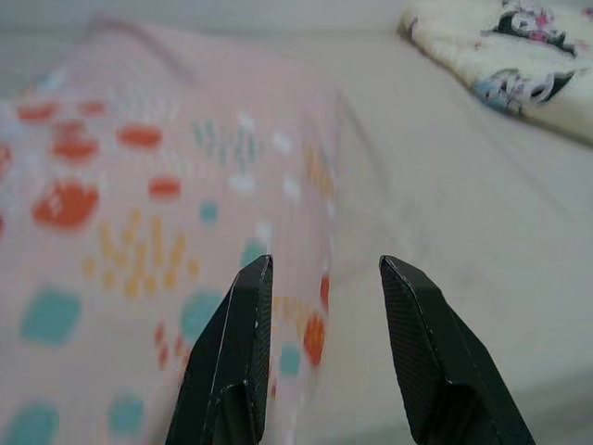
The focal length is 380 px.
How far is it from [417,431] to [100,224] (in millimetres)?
200

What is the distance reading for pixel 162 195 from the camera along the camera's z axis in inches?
9.60

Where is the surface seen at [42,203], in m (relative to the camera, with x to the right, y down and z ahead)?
(-0.149, -0.008, 0.217)

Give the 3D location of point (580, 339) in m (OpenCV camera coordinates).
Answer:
(0.286, 0.124, 0.379)

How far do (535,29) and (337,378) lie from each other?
0.983 m

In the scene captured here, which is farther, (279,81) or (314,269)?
(279,81)

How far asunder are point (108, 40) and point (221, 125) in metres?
0.227

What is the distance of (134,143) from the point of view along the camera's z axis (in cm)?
27.2

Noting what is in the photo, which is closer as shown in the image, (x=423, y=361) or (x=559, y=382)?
(x=423, y=361)

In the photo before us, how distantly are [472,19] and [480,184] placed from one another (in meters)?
0.583

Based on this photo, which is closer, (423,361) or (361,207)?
(423,361)

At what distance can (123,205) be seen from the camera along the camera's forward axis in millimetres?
230

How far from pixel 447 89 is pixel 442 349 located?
797 mm

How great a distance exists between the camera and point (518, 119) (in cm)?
69.0

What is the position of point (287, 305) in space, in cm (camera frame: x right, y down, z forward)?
(-0.7, 5.7, 24.3)

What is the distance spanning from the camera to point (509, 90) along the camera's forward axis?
0.682 meters

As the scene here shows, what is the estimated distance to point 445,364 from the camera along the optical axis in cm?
7.0

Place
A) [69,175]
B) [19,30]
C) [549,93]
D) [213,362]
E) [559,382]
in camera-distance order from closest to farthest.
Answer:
[213,362] < [69,175] < [559,382] < [549,93] < [19,30]

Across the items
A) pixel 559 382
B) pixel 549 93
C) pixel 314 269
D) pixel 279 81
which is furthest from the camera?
pixel 549 93

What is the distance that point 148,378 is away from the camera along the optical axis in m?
0.178

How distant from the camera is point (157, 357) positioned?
0.603 feet

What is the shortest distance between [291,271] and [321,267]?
43mm

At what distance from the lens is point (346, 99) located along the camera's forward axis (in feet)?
2.249
